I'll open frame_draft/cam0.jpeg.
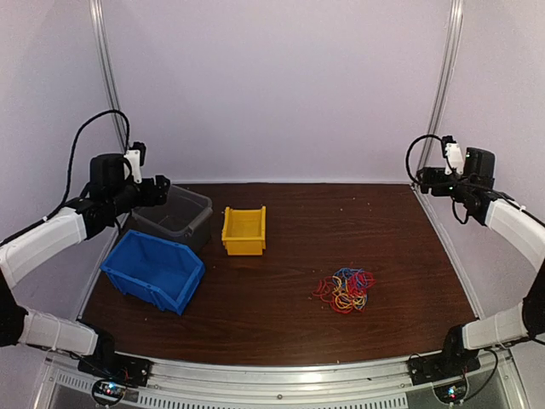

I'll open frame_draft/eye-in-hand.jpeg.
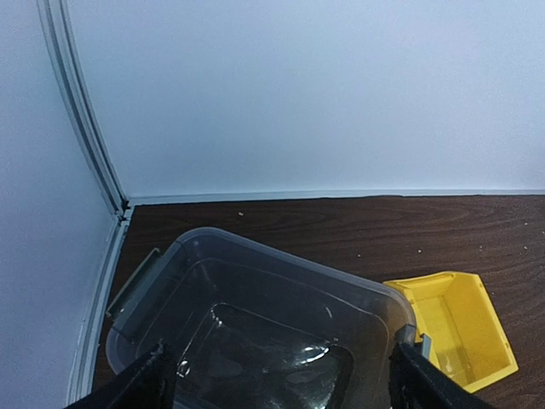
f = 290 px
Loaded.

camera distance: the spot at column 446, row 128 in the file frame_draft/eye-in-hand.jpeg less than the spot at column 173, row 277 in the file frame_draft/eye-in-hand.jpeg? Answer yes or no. no
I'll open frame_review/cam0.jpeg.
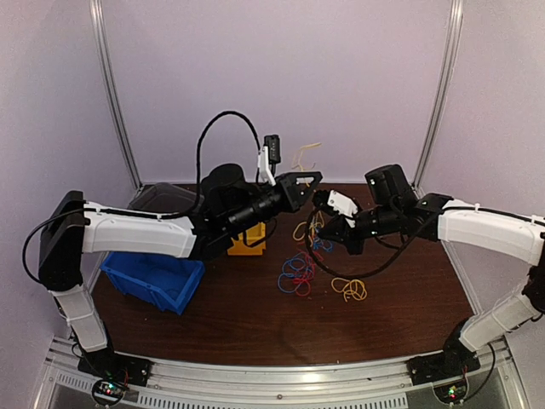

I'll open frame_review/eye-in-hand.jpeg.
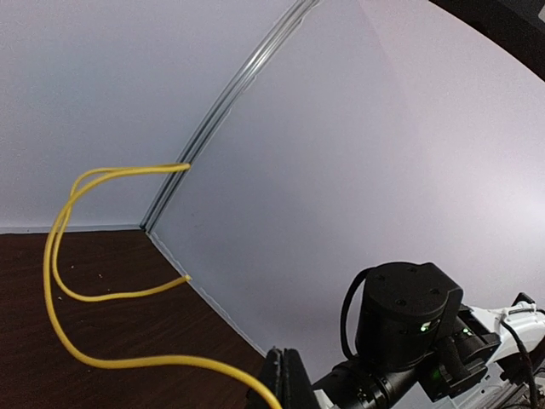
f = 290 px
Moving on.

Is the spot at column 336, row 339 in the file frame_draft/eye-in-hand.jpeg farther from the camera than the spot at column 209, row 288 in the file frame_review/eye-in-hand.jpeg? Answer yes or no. no
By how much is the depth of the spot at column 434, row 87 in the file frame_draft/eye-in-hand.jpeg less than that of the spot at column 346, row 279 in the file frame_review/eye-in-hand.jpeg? 19.9 centimetres
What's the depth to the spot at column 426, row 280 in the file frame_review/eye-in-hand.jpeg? 17.3 centimetres
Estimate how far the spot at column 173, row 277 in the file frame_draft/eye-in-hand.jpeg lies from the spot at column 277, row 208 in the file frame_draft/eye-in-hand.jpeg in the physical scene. 25.8 centimetres
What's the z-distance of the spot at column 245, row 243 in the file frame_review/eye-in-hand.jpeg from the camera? 68.0 centimetres
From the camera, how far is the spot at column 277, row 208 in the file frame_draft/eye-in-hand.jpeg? 49.8 centimetres
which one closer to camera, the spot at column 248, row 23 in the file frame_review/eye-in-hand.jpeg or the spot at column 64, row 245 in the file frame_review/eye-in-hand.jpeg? the spot at column 64, row 245 in the file frame_review/eye-in-hand.jpeg
